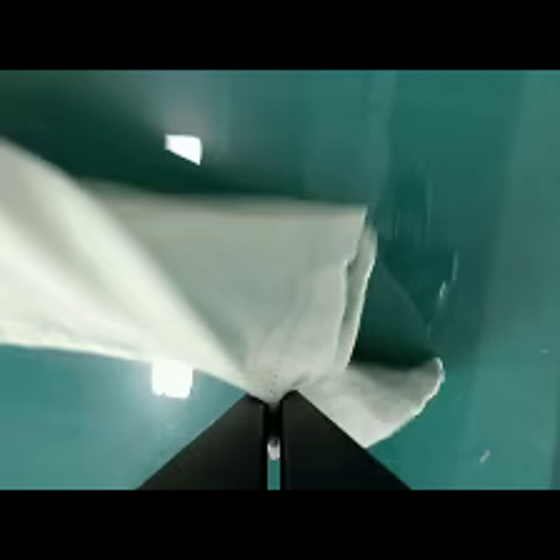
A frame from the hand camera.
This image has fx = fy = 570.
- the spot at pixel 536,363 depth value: 342 millimetres
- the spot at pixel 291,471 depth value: 128 millimetres
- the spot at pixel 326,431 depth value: 130 millimetres
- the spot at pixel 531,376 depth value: 344 millimetres
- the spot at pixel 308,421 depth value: 136 millimetres
